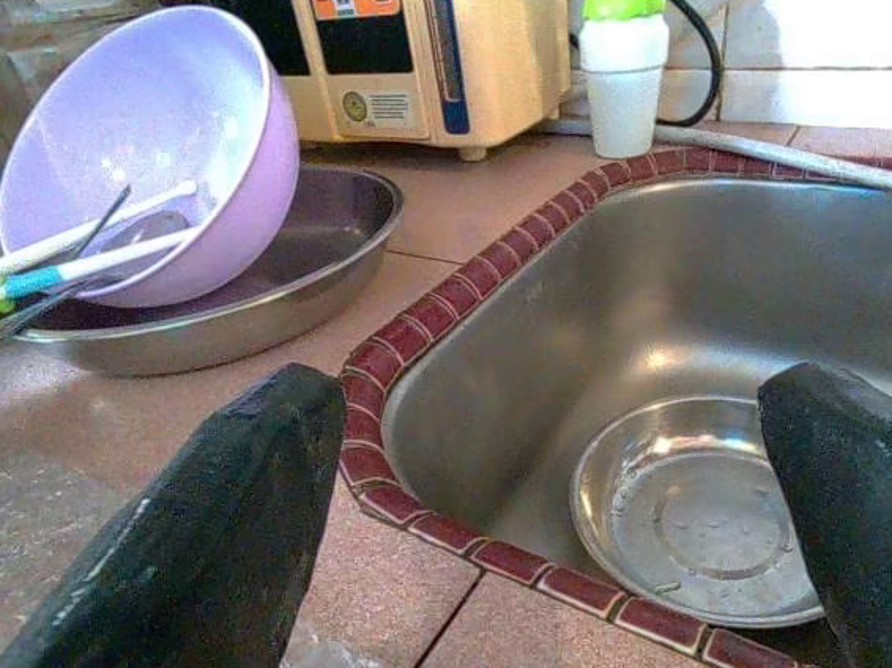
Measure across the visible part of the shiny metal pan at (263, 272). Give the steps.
True size ≈ 14.6 cm
Endpoints: (93, 372), (401, 193)
Size in pixels = √((401 - 93)² + (372 - 193)²) = 356 px
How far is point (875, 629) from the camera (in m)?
0.072
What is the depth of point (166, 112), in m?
0.317
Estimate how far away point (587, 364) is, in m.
0.398
